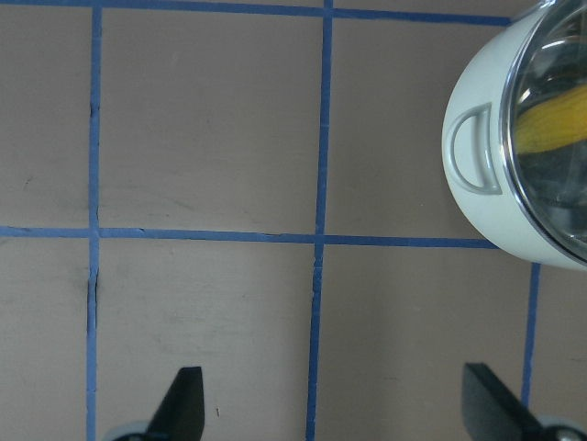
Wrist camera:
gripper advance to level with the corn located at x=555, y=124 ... 22.0 cm
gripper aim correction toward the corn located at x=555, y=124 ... right: 21.3 cm, then up: 12.0 cm
